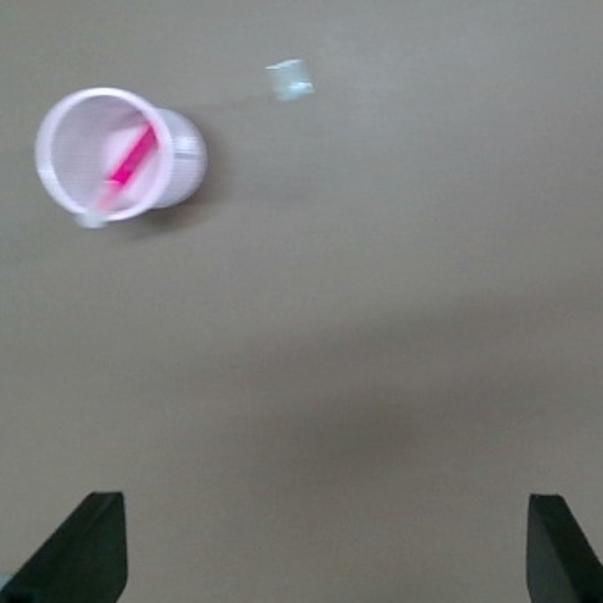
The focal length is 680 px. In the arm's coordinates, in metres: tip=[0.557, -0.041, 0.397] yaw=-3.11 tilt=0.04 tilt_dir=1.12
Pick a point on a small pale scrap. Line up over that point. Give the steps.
Small pale scrap: pixel (290, 78)
Where the gripper would land: (371, 265)
Error right in the picture ≈ -0.060 m
Error up in the picture ≈ 0.153 m
Picture right, in the arm's axes = (cos(yaw), sin(yaw)) = (cos(-3.11), sin(-3.11)) = (-1.000, -0.032)
Picture up, in the arm's axes = (-sin(yaw), cos(yaw)) = (0.032, -1.000)
Move = error right · picture right + error up · picture up = -0.060 · (-1.000, -0.032) + 0.153 · (0.032, -1.000) = (0.065, -0.151) m
Goal = tip + move = (0.557, -0.041) + (0.065, -0.151) = (0.622, -0.192) m
Distance to move = √(0.065² + (-0.151)²) = 0.164 m
Lined up already (within 0.02 m)? 0.164 ≥ 0.02, so no
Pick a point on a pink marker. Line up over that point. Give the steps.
Pink marker: pixel (118, 178)
Where the gripper would land: (371, 265)
Error right in the picture ≈ -0.176 m
Error up in the picture ≈ 0.077 m
Picture right, in the arm's axes = (cos(yaw), sin(yaw)) = (cos(-3.11), sin(-3.11)) = (-1.000, -0.032)
Picture up, in the arm's axes = (-sin(yaw), cos(yaw)) = (0.032, -1.000)
Move = error right · picture right + error up · picture up = -0.176 · (-1.000, -0.032) + 0.077 · (0.032, -1.000) = (0.178, -0.071) m
Goal = tip + move = (0.557, -0.041) + (0.178, -0.071) = (0.735, -0.112) m
Distance to move = √(0.178² + (-0.071)²) = 0.192 m
Lined up already (within 0.02 m)? 0.192 ≥ 0.02, so no
